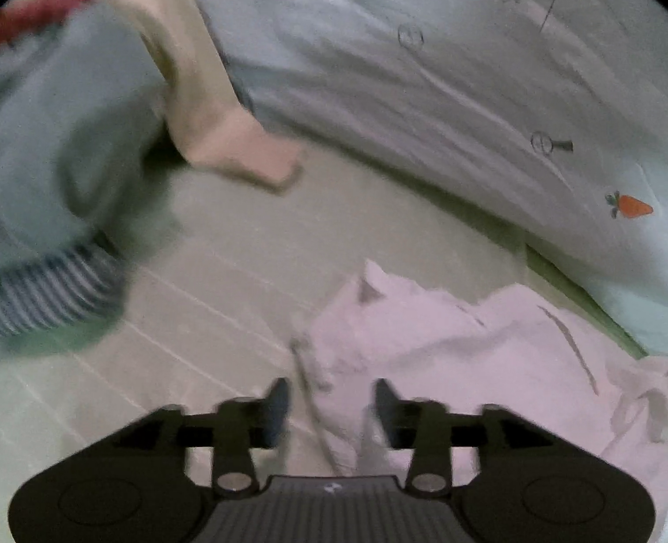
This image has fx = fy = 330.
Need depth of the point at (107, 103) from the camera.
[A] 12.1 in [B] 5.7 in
B
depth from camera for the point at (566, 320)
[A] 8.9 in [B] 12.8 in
A
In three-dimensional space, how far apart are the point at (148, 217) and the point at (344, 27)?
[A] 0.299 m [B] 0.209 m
A
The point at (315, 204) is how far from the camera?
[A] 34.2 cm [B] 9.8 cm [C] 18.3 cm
A
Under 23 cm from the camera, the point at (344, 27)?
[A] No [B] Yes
A
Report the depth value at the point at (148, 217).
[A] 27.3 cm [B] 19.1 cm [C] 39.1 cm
A
